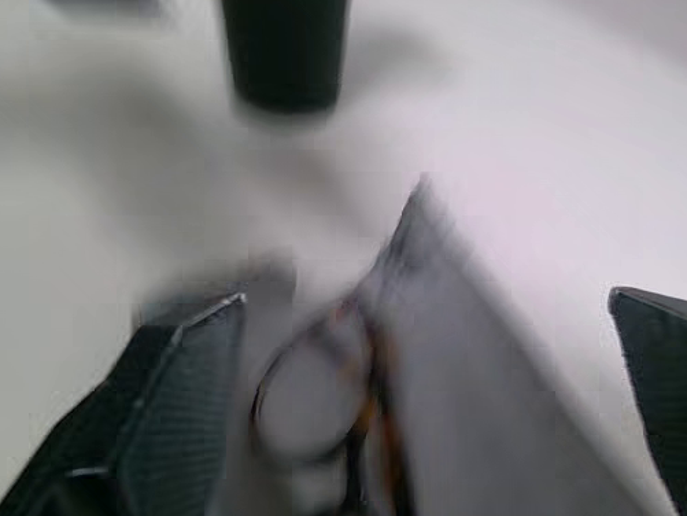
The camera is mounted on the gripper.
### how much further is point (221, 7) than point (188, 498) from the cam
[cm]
about 18.3 cm

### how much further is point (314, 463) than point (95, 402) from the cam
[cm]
about 10.3 cm

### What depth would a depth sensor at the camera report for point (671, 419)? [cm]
about 7.8 cm

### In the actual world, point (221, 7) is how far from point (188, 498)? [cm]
about 23.7 cm

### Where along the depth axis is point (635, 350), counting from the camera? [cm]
about 9.1 cm

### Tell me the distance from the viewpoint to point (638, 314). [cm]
about 9.0 cm

